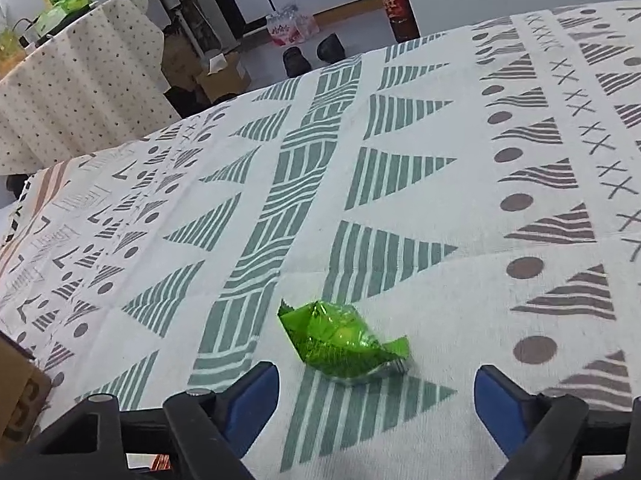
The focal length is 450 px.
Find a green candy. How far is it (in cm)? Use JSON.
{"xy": [344, 341], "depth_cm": 17.9}
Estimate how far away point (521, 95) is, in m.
0.317
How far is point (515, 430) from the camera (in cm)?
9.9
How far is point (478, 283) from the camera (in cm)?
21.5
